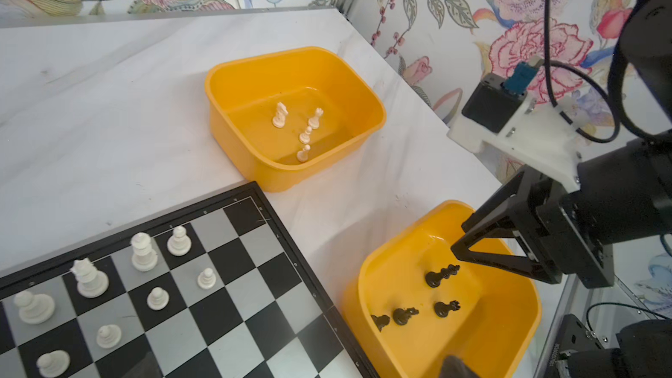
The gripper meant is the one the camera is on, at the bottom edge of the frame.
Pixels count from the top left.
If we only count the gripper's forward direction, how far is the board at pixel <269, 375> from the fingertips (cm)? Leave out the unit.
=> 10.1
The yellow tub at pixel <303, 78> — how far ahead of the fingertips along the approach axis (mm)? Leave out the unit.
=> 444
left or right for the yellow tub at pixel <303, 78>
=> right
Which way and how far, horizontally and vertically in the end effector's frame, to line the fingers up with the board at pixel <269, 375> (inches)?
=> left: 1.0 / down: 5.6
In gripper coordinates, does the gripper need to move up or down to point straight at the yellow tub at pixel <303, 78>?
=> up
